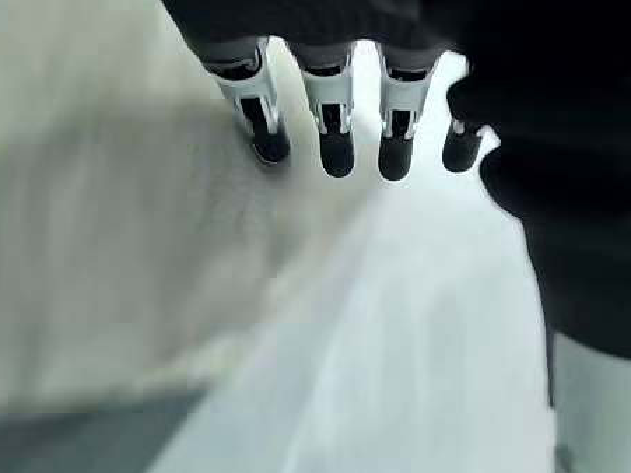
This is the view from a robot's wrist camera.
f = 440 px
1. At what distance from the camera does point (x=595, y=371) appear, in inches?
Somewhere near 2.3 inches.
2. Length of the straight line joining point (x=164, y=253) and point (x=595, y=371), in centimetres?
Close to 13.2 centimetres.
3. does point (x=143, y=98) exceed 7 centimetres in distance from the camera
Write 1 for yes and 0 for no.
1
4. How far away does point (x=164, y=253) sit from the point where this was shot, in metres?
0.155 metres from the camera.
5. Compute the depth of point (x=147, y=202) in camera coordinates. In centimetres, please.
It's roughly 15.3 centimetres from the lens.
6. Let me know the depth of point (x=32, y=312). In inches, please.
I'd estimate 5.7 inches.
